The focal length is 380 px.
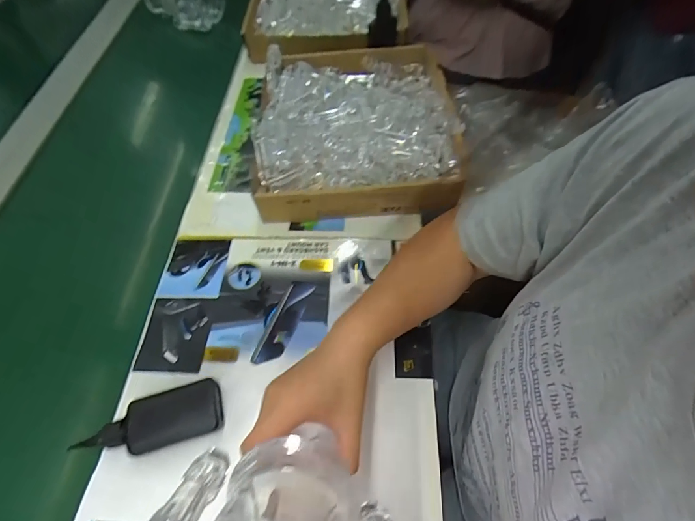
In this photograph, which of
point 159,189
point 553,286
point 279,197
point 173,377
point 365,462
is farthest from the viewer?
point 159,189

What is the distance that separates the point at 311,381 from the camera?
1.009ft

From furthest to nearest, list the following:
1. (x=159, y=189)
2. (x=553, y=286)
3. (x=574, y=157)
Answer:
(x=159, y=189), (x=553, y=286), (x=574, y=157)

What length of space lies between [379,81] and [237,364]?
47.0 cm

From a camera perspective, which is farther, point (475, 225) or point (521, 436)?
point (475, 225)

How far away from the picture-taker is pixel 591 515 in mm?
232

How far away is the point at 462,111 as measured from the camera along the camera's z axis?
724 millimetres

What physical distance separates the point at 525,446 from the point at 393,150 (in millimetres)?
355

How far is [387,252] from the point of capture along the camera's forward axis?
1.623ft

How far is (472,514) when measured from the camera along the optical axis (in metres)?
0.396

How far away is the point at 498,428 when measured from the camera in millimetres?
319

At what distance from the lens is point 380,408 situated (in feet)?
1.283

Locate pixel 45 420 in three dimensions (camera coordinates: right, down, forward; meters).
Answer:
(-0.430, 0.227, 0.534)

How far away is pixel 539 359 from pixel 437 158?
0.314 meters

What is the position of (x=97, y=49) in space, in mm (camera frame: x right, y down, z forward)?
(-684, -576, 1027)

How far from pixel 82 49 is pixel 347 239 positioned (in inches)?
40.94

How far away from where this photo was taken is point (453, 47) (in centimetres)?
78.2

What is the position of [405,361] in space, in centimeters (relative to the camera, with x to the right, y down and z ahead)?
(6.3, 11.1, 41.1)

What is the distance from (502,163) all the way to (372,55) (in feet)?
0.984

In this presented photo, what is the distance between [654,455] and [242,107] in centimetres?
69.3

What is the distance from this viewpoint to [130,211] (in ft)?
3.943

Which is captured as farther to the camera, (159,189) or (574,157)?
(159,189)
